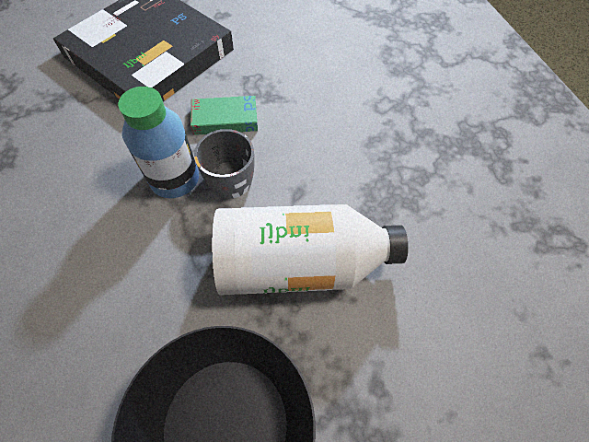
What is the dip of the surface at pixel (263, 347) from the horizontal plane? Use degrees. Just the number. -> 75
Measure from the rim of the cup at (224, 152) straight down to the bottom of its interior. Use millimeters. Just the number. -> 39
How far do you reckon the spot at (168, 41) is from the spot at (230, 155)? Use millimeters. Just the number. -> 156
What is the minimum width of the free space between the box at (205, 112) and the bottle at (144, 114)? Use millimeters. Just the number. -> 28
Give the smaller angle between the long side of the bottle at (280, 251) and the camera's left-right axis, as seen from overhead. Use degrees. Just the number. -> 3
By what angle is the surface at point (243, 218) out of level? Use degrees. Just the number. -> 22
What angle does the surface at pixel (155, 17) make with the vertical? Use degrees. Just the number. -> 90
